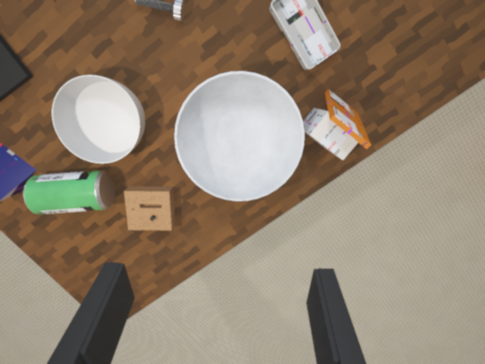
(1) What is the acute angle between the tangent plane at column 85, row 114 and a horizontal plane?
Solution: 0°.
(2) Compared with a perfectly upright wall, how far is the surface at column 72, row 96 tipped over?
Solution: 11°.
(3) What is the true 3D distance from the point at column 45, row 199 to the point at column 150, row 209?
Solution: 159 mm.
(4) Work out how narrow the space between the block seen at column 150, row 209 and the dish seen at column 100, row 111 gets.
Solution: 58 mm.
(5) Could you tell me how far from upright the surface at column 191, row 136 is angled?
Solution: 34°.
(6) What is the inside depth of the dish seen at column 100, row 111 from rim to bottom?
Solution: 48 mm.
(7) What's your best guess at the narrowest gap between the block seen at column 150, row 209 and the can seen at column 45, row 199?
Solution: 22 mm.
